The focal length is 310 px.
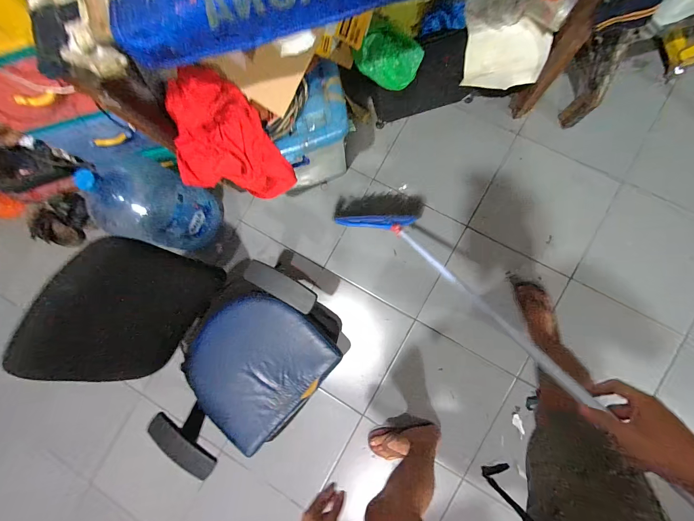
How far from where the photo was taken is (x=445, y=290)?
1172 millimetres

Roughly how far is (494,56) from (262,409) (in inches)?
52.94

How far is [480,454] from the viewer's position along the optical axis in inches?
43.53

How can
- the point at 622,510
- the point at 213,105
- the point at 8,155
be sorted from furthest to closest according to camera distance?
1. the point at 8,155
2. the point at 213,105
3. the point at 622,510

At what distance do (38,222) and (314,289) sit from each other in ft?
4.059

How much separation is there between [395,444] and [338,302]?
543mm

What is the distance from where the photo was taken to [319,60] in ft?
2.902

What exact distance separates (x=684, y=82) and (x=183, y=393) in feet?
7.821

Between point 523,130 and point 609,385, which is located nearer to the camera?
point 609,385

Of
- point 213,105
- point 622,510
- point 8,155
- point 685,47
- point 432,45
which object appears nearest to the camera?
point 622,510

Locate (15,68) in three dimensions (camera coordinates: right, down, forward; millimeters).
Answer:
(-757, -437, 708)

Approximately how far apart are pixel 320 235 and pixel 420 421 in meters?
0.796

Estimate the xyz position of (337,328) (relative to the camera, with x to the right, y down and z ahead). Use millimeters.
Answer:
(-38, 263, 1207)

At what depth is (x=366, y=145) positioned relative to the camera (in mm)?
1305

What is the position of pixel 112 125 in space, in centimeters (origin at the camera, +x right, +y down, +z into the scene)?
(-71.7, -41.3, 94.9)

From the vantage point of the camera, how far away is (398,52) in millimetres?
878

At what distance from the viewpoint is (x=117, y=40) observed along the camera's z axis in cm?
53.8

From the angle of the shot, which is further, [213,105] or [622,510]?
[213,105]

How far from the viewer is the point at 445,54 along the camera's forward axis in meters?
0.958

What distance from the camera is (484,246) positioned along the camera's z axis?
114.9 centimetres

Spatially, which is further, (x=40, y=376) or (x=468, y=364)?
(x=468, y=364)

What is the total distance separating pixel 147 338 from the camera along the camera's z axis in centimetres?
103.8

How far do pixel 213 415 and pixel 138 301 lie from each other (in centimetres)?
47.3
